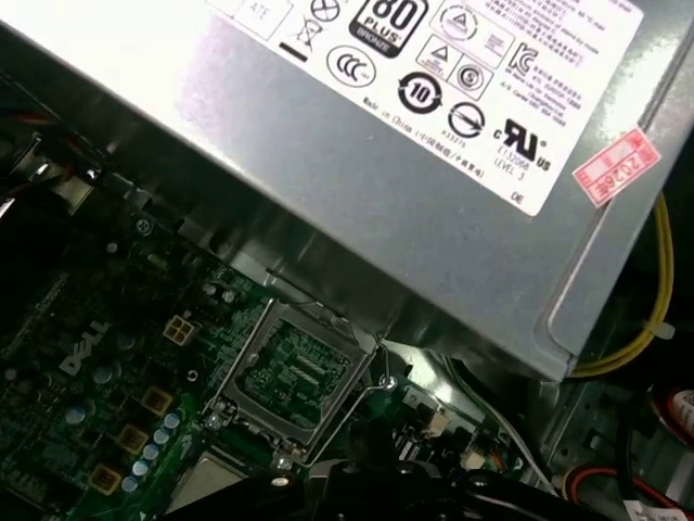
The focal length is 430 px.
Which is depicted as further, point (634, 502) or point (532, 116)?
point (634, 502)

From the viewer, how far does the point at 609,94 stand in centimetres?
6.9

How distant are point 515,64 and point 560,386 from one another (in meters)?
0.199

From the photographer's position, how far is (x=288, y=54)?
2.49 inches

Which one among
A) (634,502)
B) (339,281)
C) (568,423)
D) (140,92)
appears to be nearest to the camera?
(140,92)

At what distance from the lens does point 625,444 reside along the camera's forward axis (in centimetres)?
14.9

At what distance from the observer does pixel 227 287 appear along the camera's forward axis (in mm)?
197

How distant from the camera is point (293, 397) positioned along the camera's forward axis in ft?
0.636

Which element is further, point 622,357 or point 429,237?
point 622,357

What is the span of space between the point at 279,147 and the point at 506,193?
0.113 feet

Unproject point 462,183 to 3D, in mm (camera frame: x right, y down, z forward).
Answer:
(17, -12, 64)

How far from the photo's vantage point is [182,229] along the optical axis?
200 mm

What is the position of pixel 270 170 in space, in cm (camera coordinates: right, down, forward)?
(-1.1, -1.4, 6.1)

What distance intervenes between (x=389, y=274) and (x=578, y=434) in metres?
0.205

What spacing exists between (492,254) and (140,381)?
17.5cm

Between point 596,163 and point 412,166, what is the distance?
30mm

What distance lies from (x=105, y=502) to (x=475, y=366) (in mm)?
177

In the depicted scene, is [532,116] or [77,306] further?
[77,306]

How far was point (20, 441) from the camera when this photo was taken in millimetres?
179

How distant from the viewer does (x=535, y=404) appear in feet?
0.716

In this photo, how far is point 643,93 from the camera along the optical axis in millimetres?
70

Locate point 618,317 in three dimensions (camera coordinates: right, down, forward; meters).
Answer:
(0.143, 0.027, 0.223)

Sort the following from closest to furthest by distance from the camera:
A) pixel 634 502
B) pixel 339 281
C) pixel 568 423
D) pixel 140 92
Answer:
pixel 140 92 → pixel 339 281 → pixel 634 502 → pixel 568 423
